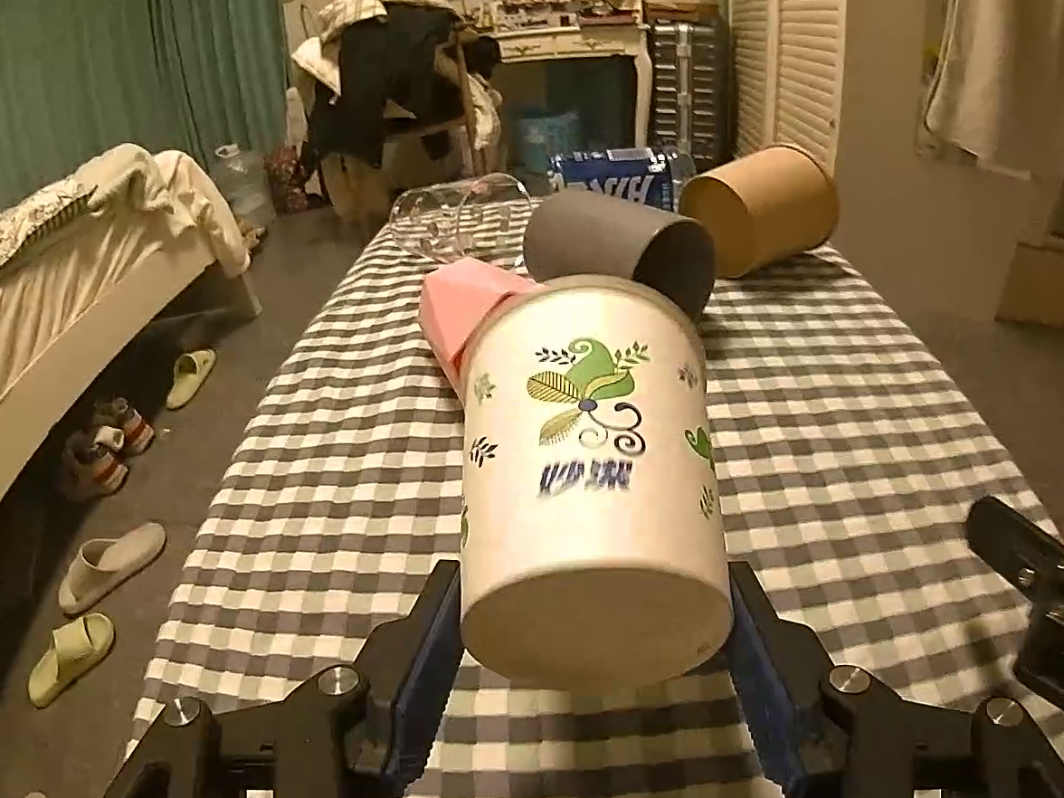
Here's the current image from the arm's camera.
(1) Is the paper cup at <594, 562> narrow enough for a parallel gripper with a 2.9 inches stroke? True or false?
Solution: True.
(2) Vertical direction only, in the image: which way is the grey cup at <579, 231> from the paper cup at <594, 562>, up or down?
Solution: up
(3) Tell me: is the paper cup at <594, 562> closer to or farther from the camera than the grey cup at <579, 231>?
Solution: closer
